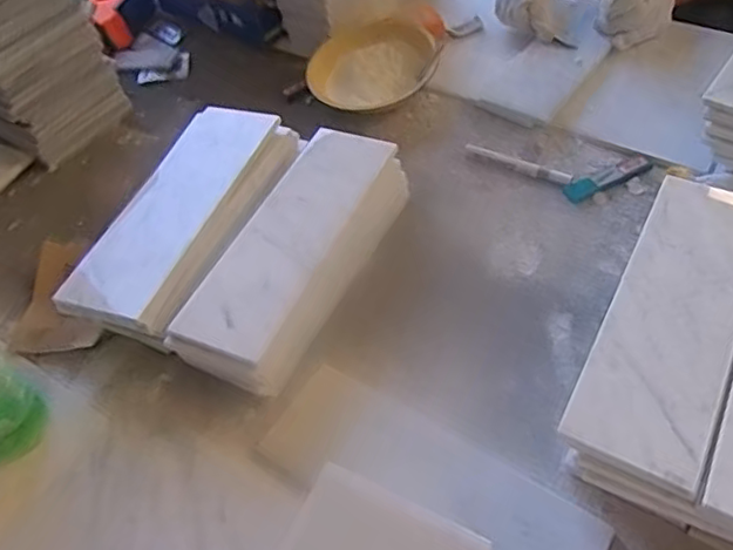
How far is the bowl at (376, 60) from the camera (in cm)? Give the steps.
Edge pixels: (305, 78), (443, 47)
Physical span ≈ 20.4 cm
Apparent span = √((443 - 305)² + (78 - 47)²) = 141 px
Focal length ≈ 690 px
Depth = focal length · physical span / apparent span = 690 · 20.4 / 141 = 99.8 cm
